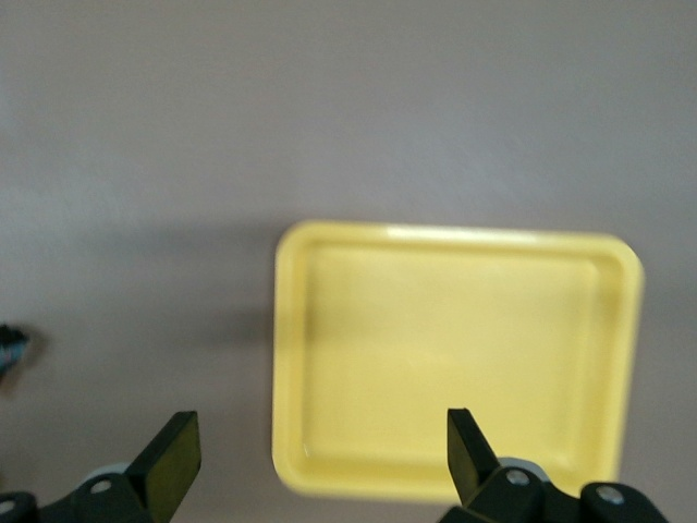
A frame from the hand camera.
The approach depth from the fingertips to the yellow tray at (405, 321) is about 25 cm.
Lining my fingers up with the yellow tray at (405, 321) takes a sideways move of 7 cm right.
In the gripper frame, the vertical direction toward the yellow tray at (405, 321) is down.
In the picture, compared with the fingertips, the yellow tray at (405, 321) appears higher.
